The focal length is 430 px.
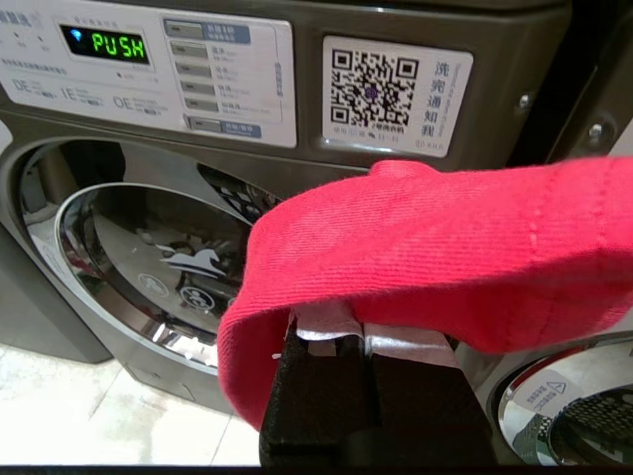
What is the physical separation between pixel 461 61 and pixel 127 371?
103.0 cm

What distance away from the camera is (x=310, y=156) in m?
0.366

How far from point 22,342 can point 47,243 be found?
66.4cm

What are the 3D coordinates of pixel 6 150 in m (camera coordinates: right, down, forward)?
(-0.342, -0.096, 0.466)

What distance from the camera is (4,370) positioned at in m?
1.129

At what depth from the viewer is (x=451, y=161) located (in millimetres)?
345

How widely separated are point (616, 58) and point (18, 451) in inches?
51.79

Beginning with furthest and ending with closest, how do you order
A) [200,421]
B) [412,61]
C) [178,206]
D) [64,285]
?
[200,421], [64,285], [178,206], [412,61]

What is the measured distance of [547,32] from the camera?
0.268 metres

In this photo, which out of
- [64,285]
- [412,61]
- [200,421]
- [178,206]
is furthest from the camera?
[200,421]

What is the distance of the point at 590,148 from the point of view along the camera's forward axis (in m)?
0.304

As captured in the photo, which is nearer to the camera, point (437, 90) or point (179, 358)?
point (437, 90)

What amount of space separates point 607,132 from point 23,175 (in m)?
0.596

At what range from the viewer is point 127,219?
0.534m

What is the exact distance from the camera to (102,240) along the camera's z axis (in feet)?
1.945

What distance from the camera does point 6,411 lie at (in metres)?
1.061

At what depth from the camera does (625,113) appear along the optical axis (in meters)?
0.276

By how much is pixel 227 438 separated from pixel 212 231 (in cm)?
72.0

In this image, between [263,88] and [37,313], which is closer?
[263,88]

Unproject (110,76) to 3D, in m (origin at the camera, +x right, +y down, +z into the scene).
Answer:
(-0.167, -0.130, 0.344)

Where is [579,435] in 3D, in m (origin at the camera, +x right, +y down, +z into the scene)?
(0.352, 0.264, 0.571)

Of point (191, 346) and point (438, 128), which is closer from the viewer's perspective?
point (438, 128)

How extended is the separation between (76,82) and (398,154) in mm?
276
